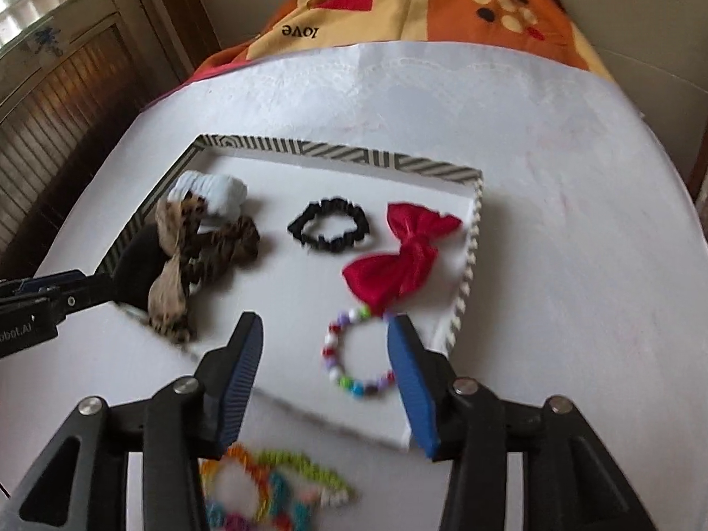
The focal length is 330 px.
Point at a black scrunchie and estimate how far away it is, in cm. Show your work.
Position in the image: (329, 207)
Opposite edges: (310, 247), (353, 204)
Size in the image = √((353 - 310)² + (247 - 204)²) = 61 px
Real size ≈ 5.5 cm
Depth = focal length · real size / size in the image = 330 · 5.5 / 61 = 29.8 cm
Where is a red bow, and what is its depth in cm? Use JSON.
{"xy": [383, 278], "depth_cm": 23.7}
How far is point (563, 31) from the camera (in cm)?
33.1
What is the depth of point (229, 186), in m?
0.313
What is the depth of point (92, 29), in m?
0.447
